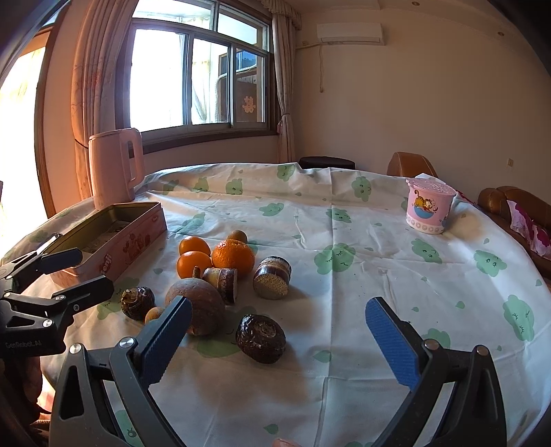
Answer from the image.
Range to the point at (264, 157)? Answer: approx. 2.20 metres
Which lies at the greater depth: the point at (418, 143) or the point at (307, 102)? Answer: the point at (307, 102)
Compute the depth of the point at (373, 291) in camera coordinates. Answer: approx. 0.20 metres
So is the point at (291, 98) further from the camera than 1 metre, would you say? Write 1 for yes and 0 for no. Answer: 1
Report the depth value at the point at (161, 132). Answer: approx. 1.18 metres
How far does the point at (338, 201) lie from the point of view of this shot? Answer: approx. 0.42 metres
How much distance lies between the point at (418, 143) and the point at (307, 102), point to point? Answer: approx. 1.41 metres
